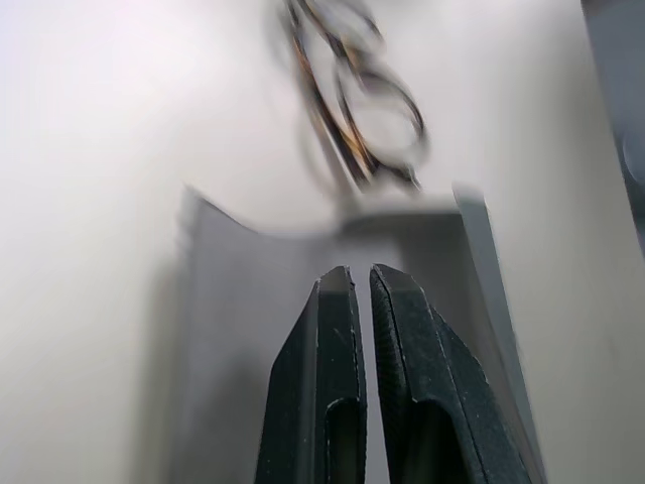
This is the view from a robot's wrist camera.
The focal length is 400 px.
Query: the depth at the point at x=407, y=357?
Result: That's 0.064 m.
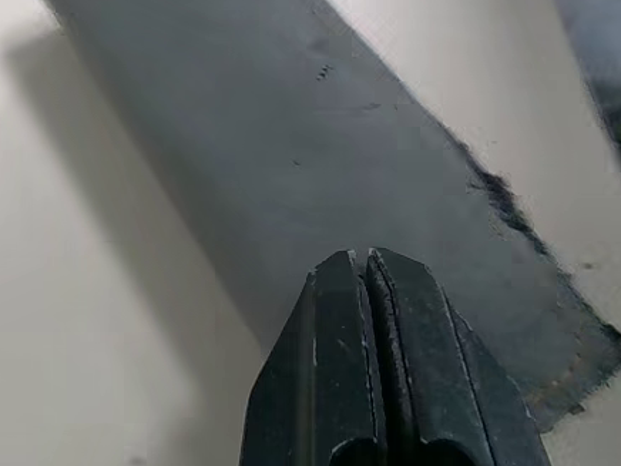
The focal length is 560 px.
Query: the depth at the point at x=284, y=63?
Result: That's 0.117 m.
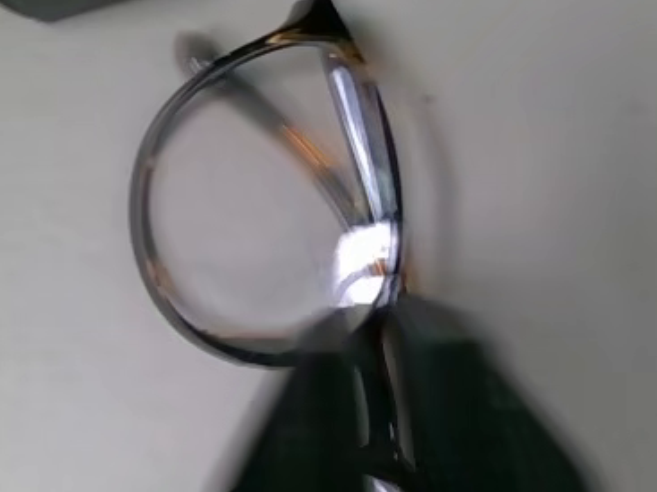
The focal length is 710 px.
Query: the depth at the point at x=317, y=276?
Result: That's 0.126 m.
